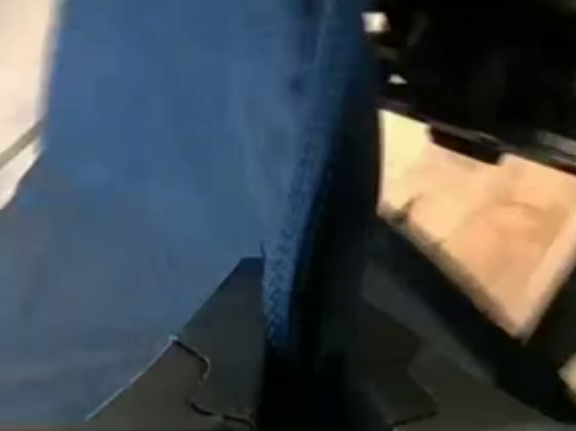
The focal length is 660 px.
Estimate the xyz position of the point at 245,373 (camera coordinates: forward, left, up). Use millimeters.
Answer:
(67, 4, -16)

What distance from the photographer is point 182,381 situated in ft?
0.212

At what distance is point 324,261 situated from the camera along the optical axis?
0.277ft

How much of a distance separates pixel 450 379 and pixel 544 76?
4.53 inches

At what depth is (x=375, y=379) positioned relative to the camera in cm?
6.8

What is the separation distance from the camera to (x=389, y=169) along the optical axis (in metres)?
0.384

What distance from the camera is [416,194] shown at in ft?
1.199

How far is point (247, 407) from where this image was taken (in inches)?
2.38

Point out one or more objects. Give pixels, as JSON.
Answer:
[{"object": "cloth", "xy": [194, 151]}]

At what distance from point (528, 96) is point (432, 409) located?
122 mm

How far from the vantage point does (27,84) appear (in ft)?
8.416

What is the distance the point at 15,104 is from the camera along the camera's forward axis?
8.183ft

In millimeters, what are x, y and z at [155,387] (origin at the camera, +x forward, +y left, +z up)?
(63, 13, -16)
